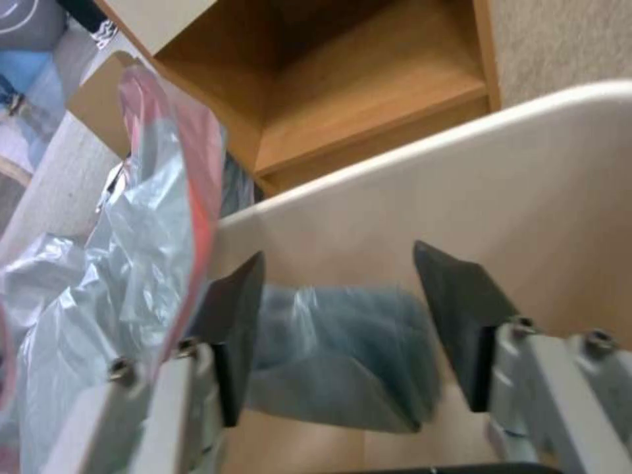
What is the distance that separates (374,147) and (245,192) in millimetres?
236

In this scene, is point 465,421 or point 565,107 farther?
point 465,421

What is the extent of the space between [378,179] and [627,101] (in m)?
0.13

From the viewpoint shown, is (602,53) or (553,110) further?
(602,53)

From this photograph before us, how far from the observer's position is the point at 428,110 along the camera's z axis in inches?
16.43

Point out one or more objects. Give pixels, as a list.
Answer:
- garbage bag [336,356]

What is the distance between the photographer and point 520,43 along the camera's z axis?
1.468 ft

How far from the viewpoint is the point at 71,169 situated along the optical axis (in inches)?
61.18

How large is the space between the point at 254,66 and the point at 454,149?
0.49 meters

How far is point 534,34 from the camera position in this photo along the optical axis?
1.444 feet

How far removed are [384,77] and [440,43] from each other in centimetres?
8.0

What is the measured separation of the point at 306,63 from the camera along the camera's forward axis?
0.58 m

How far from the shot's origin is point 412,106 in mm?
427

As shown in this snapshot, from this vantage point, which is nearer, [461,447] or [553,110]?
[553,110]

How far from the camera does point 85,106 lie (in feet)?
3.27

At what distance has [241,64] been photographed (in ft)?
1.86

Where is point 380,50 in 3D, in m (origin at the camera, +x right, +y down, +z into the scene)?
(0.100, -0.219, 0.493)

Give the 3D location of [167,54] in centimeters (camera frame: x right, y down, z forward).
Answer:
(-20.5, -19.0, 43.9)
